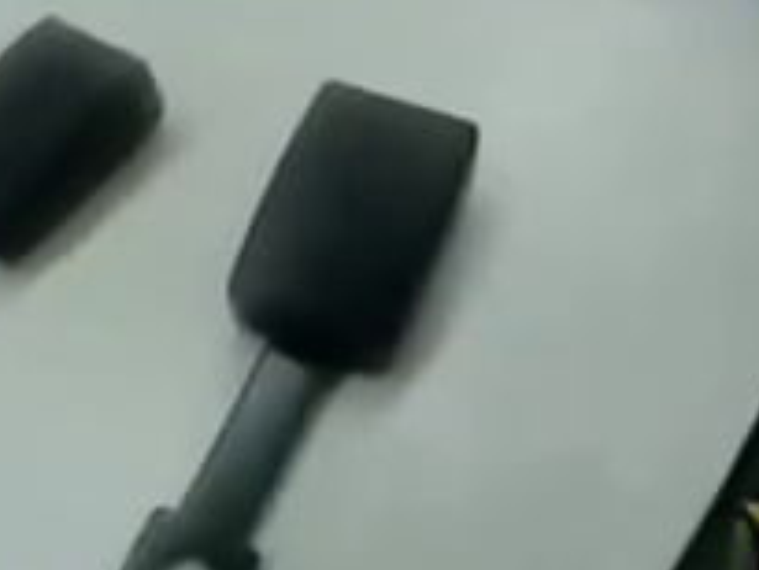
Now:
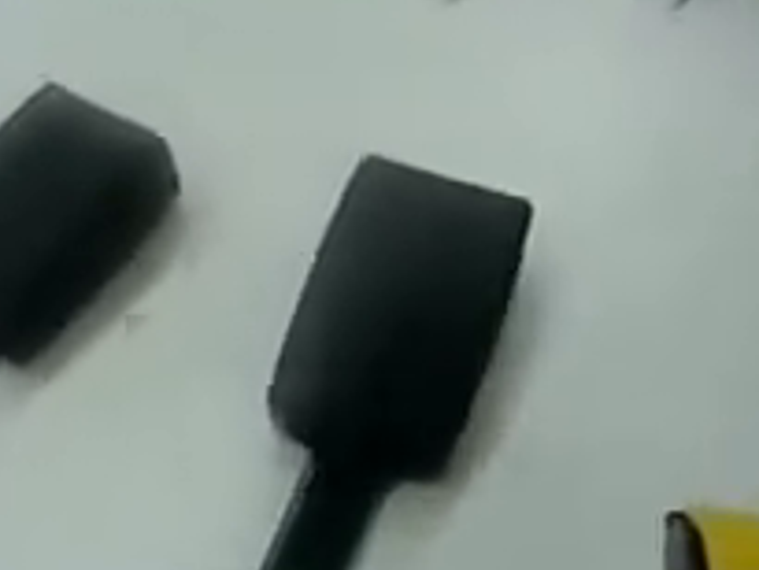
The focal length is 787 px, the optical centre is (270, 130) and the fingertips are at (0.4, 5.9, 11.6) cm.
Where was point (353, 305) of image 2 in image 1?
[307, 214]
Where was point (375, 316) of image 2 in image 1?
[327, 224]
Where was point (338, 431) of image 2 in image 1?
[289, 325]
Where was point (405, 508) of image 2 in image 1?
[352, 397]
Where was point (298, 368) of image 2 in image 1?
[253, 268]
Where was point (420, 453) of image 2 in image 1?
[363, 349]
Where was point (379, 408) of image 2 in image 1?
[325, 307]
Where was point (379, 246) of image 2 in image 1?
[334, 161]
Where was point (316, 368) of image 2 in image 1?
[270, 269]
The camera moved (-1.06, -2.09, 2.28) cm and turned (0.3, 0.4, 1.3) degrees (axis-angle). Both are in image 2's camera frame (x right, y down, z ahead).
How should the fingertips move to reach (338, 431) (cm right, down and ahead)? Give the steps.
Same point in image 1: (289, 325)
Lens distortion: too large to triangulate
Depth by eye ≈ 17.0 cm
Right of the camera ≈ 1.6 cm
Down from the camera ≈ 6.9 cm
From the fingertips = (right, down, depth) − fingertips = (1.6, 6.9, 17.0) − (0.4, 5.9, 11.6) = (1.2, 1.0, 5.4) cm
Between the fingers? no
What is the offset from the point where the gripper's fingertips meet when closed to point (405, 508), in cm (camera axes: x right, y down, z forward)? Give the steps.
Same point in image 1: (352, 397)
Lens distortion: too large to triangulate
Depth by eye ≈ 17.1 cm
Right of the camera ≈ 3.2 cm
Down from the camera ≈ 9.1 cm
From the fingertips = (right, down, depth) − fingertips = (3.2, 9.1, 17.1) − (0.4, 5.9, 11.6) = (2.8, 3.2, 5.5) cm
Between the fingers? no
